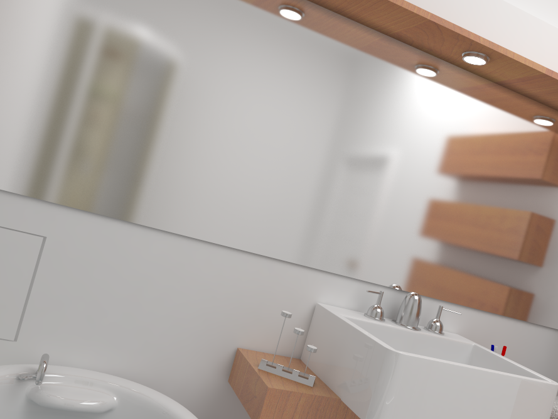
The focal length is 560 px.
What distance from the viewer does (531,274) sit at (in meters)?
2.33

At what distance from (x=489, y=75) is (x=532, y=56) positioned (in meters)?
0.16

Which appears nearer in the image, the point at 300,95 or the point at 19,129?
the point at 19,129

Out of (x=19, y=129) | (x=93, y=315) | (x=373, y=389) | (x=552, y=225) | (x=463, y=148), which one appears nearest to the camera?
(x=373, y=389)

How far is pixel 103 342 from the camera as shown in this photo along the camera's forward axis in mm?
1802

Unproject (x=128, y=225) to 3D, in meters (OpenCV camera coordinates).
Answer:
(-0.48, 0.05, 1.79)

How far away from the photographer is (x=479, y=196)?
2.21m

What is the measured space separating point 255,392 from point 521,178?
139 cm

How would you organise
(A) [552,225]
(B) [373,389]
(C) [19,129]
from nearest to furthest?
(B) [373,389]
(C) [19,129]
(A) [552,225]

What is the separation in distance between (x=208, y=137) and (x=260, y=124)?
0.60 ft

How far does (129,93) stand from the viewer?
1749mm

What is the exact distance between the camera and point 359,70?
1.99 meters

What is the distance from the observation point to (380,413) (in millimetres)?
1528

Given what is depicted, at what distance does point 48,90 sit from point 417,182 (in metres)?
1.32

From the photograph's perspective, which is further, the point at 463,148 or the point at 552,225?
the point at 552,225

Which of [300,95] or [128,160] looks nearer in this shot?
[128,160]

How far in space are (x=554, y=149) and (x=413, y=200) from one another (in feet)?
2.32

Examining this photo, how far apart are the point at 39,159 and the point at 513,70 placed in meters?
1.64

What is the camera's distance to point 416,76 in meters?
2.07

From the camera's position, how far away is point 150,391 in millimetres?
1719

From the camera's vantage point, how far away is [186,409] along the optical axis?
1.66m

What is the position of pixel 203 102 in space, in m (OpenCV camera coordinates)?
(-0.25, -0.35, 1.82)

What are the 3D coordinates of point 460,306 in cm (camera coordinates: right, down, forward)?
(74, 39, 224)
